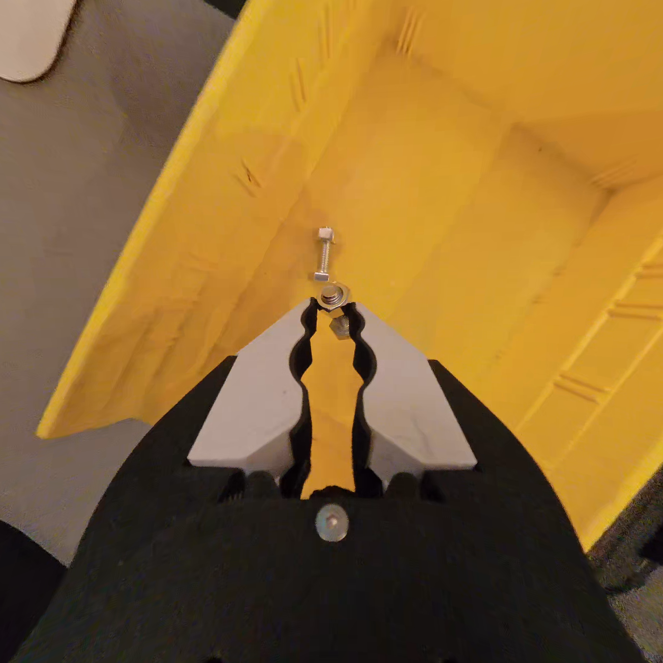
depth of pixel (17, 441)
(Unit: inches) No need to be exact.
Close to 9 in.
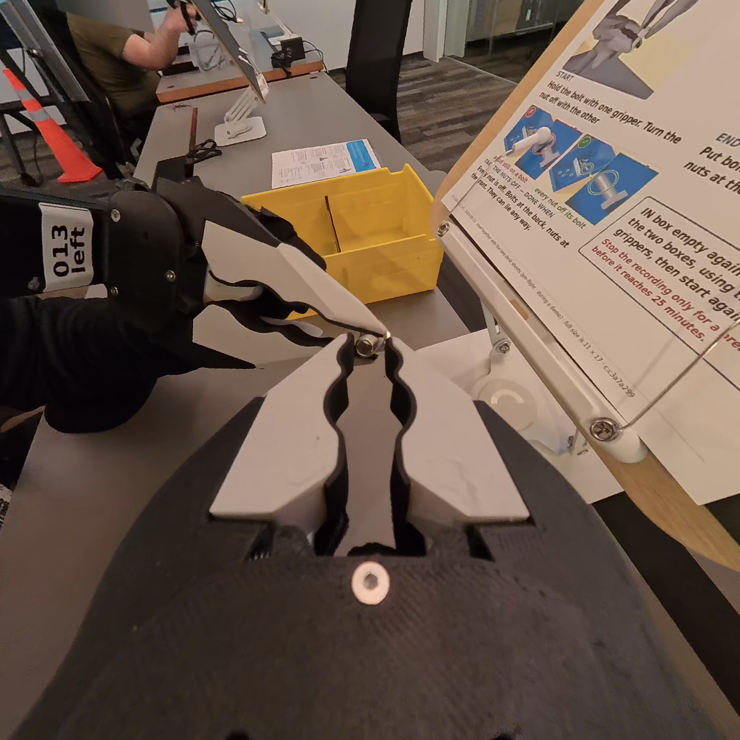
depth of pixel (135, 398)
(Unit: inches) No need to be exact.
Close to 16 in.
